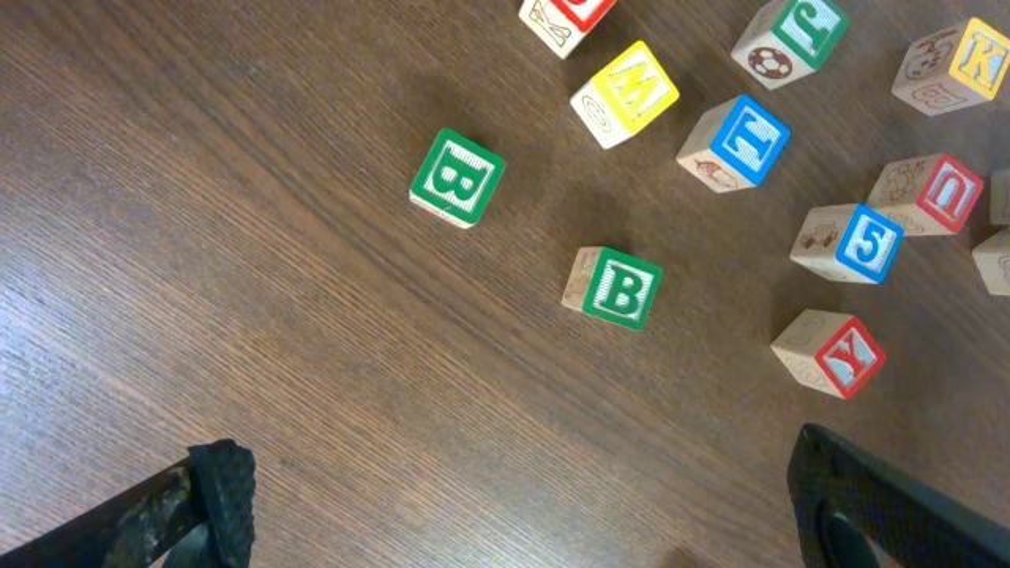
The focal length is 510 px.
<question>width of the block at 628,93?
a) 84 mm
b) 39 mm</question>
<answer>b)</answer>
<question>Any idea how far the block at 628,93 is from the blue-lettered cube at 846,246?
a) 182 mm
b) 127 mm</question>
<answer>b)</answer>
